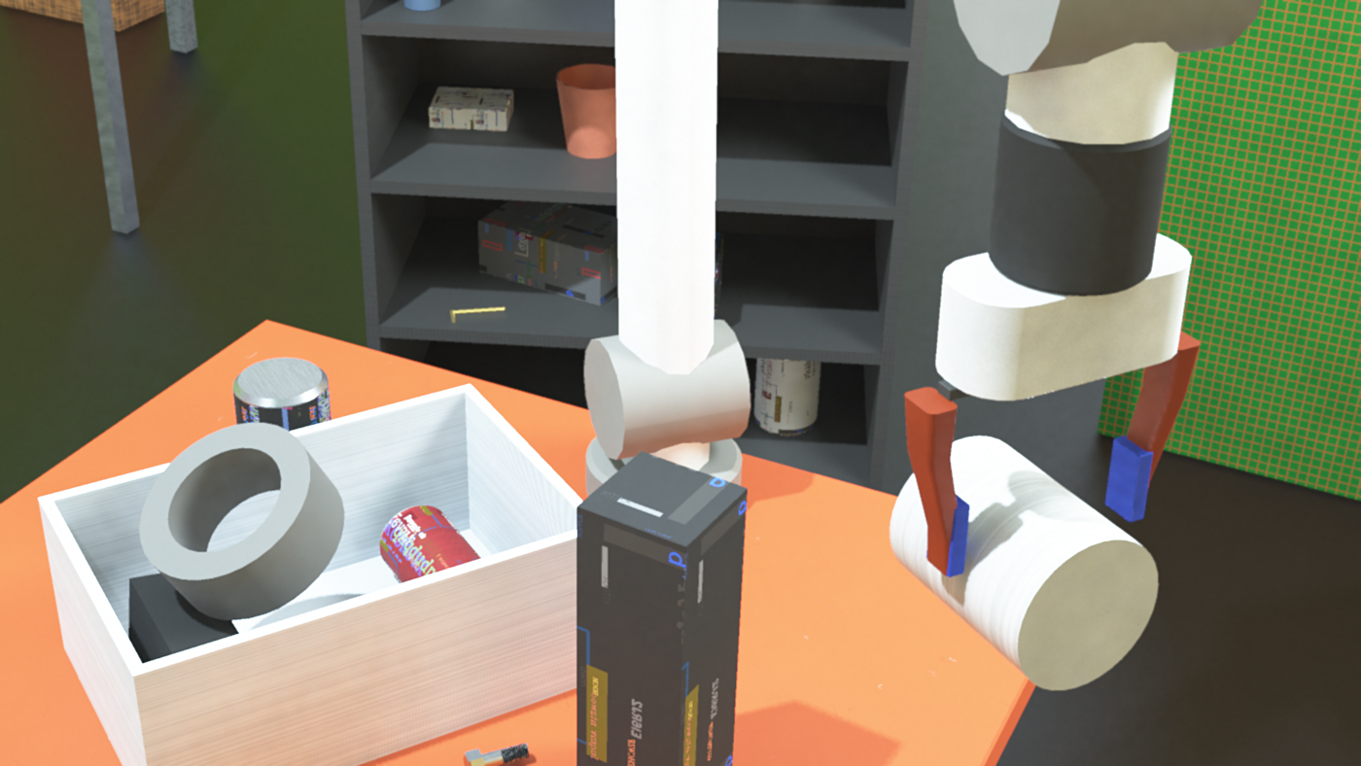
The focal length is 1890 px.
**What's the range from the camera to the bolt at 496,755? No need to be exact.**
116 cm

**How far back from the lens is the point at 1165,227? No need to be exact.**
252 cm

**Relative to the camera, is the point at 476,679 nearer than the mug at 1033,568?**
nope

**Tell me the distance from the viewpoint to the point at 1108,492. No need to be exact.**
93 cm

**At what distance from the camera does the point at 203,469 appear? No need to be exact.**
118 cm

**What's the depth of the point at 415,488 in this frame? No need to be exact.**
134 cm

